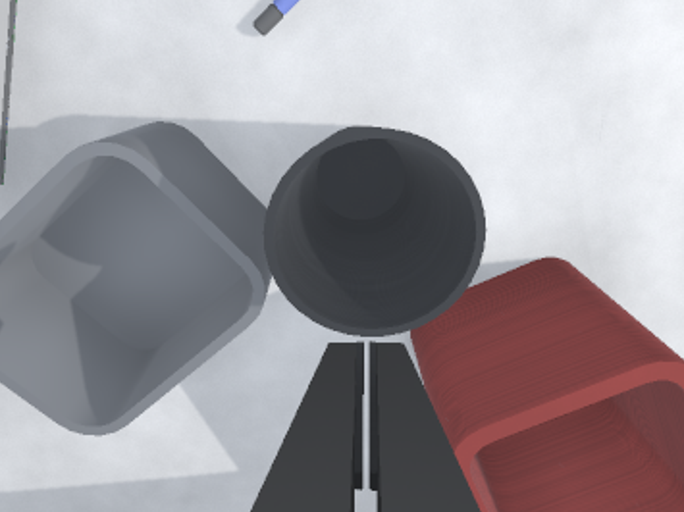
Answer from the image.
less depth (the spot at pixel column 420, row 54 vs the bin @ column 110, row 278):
spot at pixel column 420, row 54
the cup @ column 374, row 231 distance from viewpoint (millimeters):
213
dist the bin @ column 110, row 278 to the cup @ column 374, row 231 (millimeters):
132
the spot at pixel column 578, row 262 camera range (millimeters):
240
